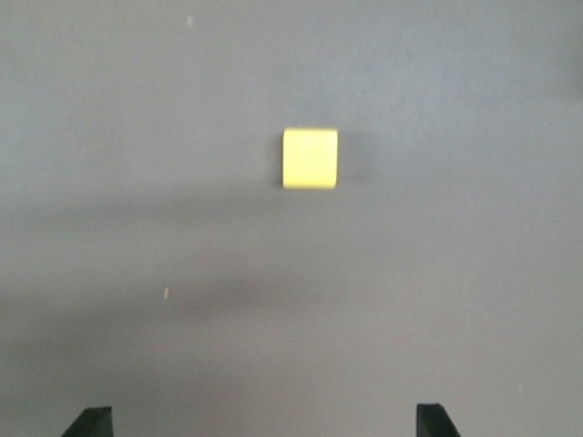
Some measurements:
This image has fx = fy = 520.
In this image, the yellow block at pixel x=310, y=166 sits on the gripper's right.
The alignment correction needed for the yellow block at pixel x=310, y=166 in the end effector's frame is 0.024 m right and 0.079 m up.
